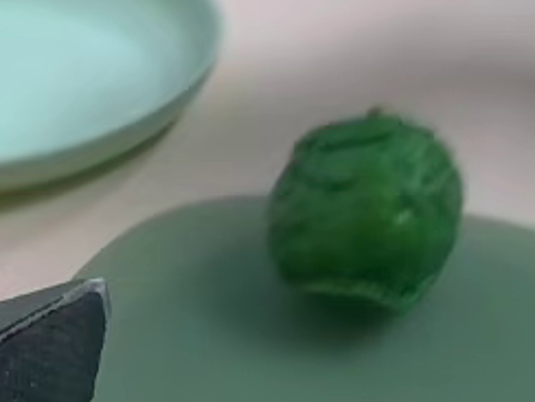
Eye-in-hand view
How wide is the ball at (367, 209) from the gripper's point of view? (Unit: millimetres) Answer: About 53 mm.
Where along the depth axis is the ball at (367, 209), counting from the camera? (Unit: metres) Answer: About 0.230 m.
